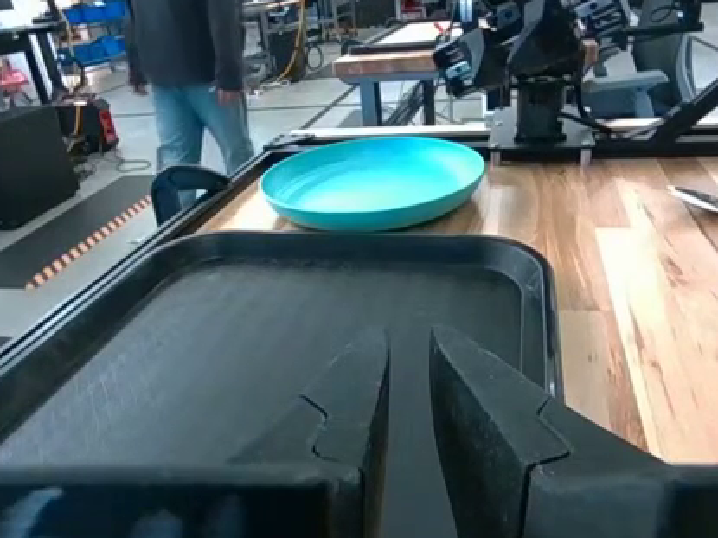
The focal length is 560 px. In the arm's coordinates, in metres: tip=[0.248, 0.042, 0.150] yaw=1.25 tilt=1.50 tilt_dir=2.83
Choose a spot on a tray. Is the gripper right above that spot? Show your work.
Tray: at (234, 312)
Where the gripper would land: below the image
Gap right in the image ~ -0.131 m
Gap up in the image ~ 0.296 m
Image right, in the arm's axes = (cos(yaw), sin(yaw)) = (cos(1.25), sin(1.25)) = (0.315, 0.949)
Image up, in the arm's axes = (-sin(yaw), cos(yaw)) = (-0.949, 0.315)
Move = gap right * image right + gap up * image up = -0.131 * (0.315, 0.949) + 0.296 * (-0.949, 0.315) = (-0.322, -0.031) m
New position = tip + move = (0.248, 0.042) + (-0.322, -0.031) = (-0.074, 0.011) m
Distance to move = sqrt((-0.322)**2 + (-0.031)**2) = 0.323 m
Lined up (within 0.02 m)? 0.323 >= 0.02, so no
